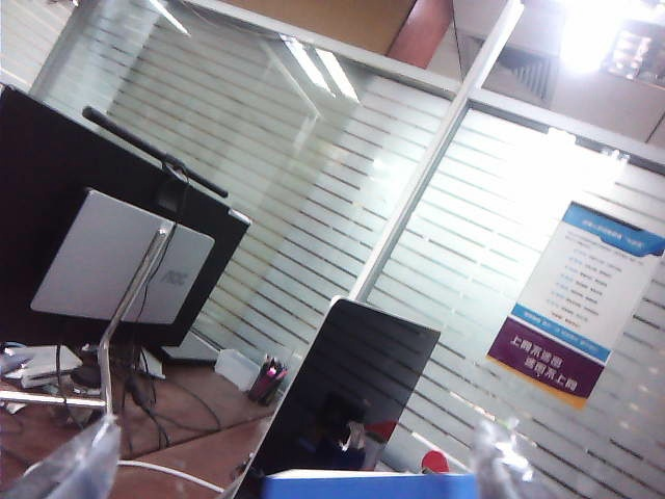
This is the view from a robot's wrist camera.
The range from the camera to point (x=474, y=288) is 157.4 cm.
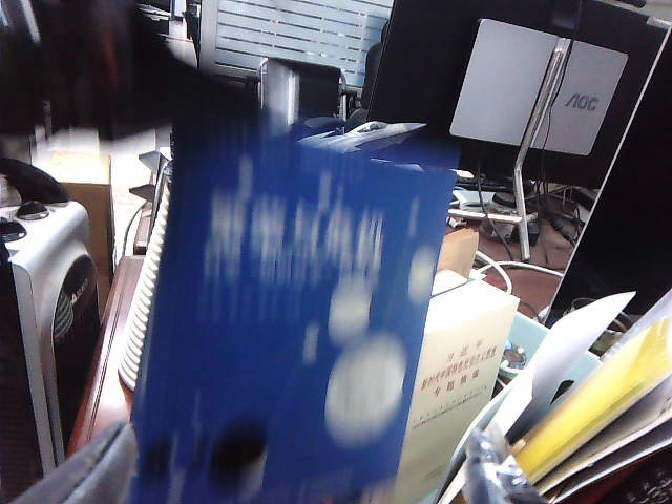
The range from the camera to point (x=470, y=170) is 110.8 cm.
